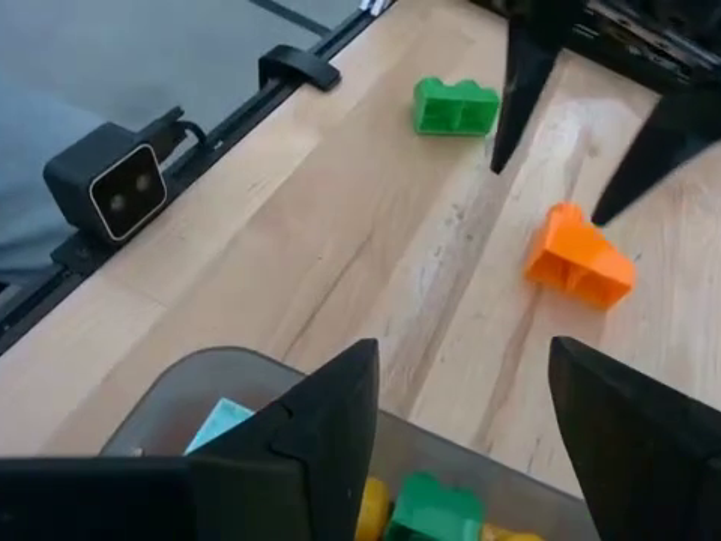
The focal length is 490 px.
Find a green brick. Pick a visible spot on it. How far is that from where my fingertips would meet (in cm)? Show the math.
Where the fingertips would meet: at (462, 356), depth ≈ 10.9 cm
Green brick: at (454, 107), depth ≈ 37.8 cm
Forward = object depth - fingertip depth = 37.8 - 10.9 = 26.9 cm
Right of the fingertips ≈ 2.0 cm
Down from the fingertips ≈ -14.8 cm
Distance = √(forward² + right² + down²) = √(26.9² + 2.0² + (-14.8)²) = 30.8 cm
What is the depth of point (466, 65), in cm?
45.9
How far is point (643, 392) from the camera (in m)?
0.076
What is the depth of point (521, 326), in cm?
30.8
